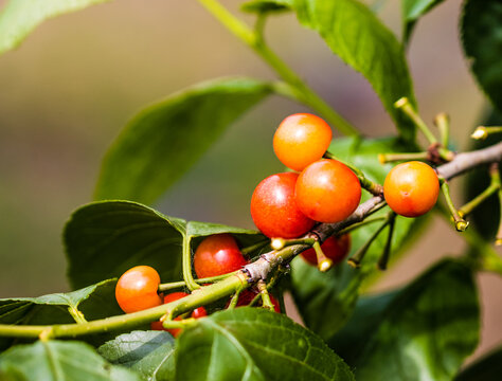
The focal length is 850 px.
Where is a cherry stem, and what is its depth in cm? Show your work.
Pixel: (197, 280)
Edges: (159, 288), (236, 272)
Span in pixels = √((236 - 159)² + (288 - 272)²) = 79 px
True span ≈ 1.2 cm
Distance = focal length × true span / span in pixels = 850 × 1.2 / 79 = 12.9 cm
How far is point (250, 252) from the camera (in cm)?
14.0
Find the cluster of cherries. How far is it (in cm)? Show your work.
Pixel: (290, 212)
Edges: (119, 301), (414, 161)
Span in pixels = √((414 - 119)² + (301 - 161)²) = 327 px
True span ≈ 5.0 cm
Distance = focal length × true span / span in pixels = 850 × 5.0 / 327 = 13.0 cm
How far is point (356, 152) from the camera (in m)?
0.186
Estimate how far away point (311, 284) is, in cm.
18.4
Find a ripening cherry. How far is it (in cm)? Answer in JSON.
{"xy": [279, 207], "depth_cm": 13.2}
